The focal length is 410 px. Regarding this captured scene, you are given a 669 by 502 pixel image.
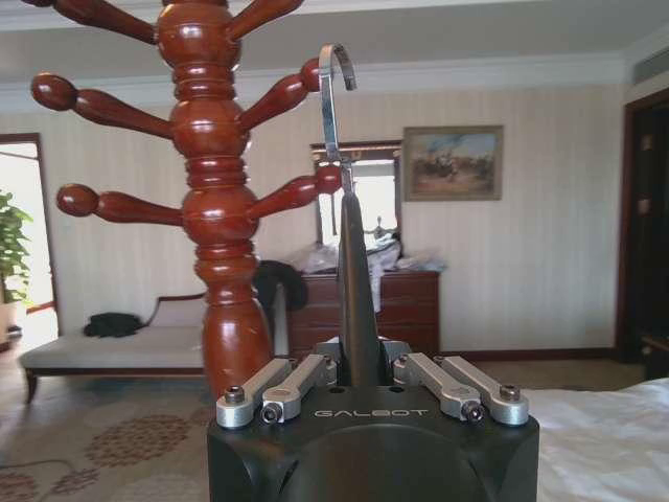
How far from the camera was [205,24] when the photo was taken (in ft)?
1.31

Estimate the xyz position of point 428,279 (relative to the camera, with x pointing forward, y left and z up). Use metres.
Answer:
(3.057, -0.670, -0.174)

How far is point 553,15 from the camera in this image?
2574 mm

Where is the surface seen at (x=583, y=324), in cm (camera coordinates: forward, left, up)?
(352.8, -212.0, -59.1)

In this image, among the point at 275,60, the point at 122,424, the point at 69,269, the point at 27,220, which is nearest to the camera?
the point at 122,424

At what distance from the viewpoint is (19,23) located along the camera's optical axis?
2443 millimetres

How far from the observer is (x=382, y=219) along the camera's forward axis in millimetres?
3455

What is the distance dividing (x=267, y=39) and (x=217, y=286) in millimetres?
2770

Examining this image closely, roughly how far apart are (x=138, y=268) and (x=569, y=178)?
3773mm

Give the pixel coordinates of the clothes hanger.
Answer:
(353, 282)

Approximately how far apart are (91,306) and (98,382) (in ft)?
2.36

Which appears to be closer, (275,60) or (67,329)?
(275,60)

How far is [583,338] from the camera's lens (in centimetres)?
354.2

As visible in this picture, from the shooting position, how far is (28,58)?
9.639 ft

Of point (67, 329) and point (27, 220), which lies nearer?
point (67, 329)

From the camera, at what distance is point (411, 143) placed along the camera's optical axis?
341.2 centimetres

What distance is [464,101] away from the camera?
11.061 feet

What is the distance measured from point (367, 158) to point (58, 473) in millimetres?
2901
